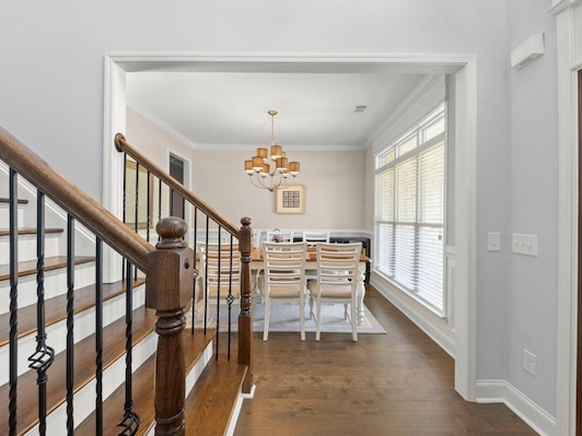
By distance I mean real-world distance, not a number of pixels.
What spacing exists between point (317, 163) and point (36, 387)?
5770mm

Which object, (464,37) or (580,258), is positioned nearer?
(580,258)

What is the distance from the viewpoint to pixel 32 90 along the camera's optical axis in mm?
2186

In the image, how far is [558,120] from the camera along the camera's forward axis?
1.74m

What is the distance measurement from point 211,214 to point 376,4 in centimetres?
184

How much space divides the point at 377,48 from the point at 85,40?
1.99 meters

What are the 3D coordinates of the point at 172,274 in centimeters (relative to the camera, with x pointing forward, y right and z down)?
(79, -29, 14)

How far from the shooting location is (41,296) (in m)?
0.88

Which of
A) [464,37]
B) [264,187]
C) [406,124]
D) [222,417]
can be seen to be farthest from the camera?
[264,187]

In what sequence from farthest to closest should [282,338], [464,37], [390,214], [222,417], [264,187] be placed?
[264,187], [390,214], [282,338], [464,37], [222,417]

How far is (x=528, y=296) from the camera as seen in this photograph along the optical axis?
1958mm

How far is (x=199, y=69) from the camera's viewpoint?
2300 millimetres

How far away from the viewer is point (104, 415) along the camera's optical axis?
4.18 feet

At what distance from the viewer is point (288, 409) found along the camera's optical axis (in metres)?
2.06

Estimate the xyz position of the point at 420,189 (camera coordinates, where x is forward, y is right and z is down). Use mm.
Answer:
(3808, 1563, -342)

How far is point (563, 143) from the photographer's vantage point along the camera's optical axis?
1.70 m

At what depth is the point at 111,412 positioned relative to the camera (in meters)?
1.31

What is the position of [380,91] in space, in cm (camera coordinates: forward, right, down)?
(375, 106, -150)

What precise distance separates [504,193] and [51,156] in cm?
309

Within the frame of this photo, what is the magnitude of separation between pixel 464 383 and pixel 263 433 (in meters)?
1.39

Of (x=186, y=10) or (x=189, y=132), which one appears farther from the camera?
(x=189, y=132)

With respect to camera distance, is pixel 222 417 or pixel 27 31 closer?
pixel 222 417

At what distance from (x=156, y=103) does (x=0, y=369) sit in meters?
3.77
